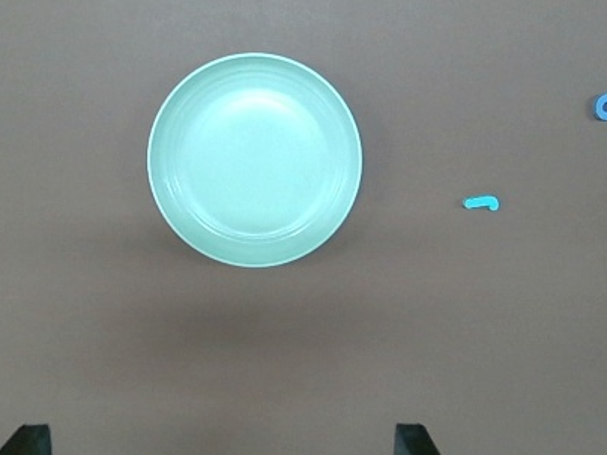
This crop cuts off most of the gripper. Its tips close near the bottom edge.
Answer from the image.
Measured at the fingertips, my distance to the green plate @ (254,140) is 41 cm.
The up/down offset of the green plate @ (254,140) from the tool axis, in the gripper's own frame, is 10 cm up.
